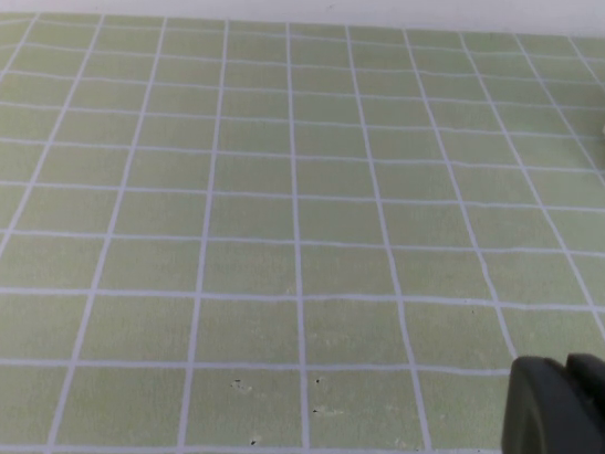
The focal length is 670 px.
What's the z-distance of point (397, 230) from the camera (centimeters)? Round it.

40 centimeters

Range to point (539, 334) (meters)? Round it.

0.35 meters

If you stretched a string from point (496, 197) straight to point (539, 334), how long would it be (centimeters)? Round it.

12 centimeters

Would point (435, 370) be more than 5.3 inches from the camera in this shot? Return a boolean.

true

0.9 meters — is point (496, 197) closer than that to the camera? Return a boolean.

true

